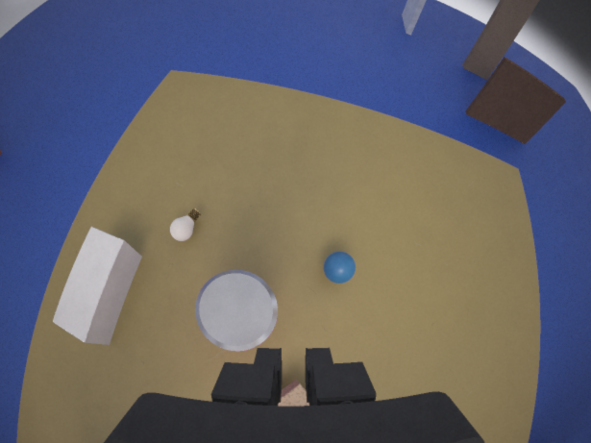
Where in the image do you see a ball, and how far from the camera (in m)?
[339, 267], 0.322 m

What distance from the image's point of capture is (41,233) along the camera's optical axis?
92.2cm

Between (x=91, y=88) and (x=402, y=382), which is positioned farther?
(x=91, y=88)

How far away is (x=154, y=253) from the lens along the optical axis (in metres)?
0.34

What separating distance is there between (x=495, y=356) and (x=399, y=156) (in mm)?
370

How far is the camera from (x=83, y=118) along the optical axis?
120.9 cm

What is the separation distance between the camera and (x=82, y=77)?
1360mm

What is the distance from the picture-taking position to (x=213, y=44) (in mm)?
1574

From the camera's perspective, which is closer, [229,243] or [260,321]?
[260,321]

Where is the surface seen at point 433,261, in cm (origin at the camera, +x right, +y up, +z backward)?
(20.4, -6.0, -38.2)

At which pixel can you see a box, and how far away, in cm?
(97,287), 25.2 cm

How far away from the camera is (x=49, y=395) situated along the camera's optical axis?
0.23 metres

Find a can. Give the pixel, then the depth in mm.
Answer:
(236,310), 209 mm

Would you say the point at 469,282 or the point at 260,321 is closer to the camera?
the point at 260,321

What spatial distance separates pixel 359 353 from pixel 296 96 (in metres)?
0.44

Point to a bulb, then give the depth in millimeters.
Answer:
(184, 226), 330 millimeters

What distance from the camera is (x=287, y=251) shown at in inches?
14.30

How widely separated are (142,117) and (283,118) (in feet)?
0.83

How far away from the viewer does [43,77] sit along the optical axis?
1.35m

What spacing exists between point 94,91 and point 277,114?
62.51 inches

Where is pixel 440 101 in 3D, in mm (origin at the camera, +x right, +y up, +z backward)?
(970, 801, -1606)
